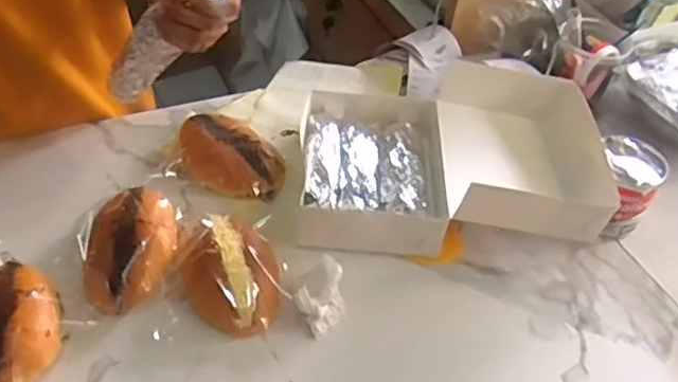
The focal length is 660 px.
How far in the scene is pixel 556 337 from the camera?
24.05 inches

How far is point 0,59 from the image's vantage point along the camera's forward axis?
2.155 feet

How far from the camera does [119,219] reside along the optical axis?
60.9 cm

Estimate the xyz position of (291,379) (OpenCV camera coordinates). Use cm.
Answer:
(-4.0, 15.9, 56.0)

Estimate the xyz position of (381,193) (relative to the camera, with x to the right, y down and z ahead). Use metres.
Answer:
(0.044, 0.002, 0.687)

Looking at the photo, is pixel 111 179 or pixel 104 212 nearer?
pixel 104 212

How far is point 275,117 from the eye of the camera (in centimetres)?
80.3

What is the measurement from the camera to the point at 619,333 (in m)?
0.614

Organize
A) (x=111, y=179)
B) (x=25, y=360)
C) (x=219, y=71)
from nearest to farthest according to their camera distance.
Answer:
(x=25, y=360) < (x=111, y=179) < (x=219, y=71)

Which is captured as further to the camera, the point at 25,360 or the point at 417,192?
the point at 417,192

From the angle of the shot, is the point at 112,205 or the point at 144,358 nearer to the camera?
the point at 144,358

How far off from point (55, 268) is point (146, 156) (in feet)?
0.567

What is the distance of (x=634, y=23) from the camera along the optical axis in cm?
85.5

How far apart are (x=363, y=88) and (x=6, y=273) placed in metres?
0.474

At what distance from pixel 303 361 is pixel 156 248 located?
0.543ft

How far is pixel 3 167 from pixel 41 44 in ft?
0.445

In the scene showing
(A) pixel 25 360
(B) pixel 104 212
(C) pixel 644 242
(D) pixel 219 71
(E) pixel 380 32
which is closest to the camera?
(A) pixel 25 360

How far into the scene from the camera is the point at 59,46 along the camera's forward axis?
0.694 metres

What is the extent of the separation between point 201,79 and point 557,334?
5.870ft

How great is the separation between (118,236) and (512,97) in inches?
17.41

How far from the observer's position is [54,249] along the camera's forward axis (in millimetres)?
630

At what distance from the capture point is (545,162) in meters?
0.721

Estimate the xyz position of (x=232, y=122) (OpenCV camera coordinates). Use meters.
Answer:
(-0.119, -0.077, 0.745)
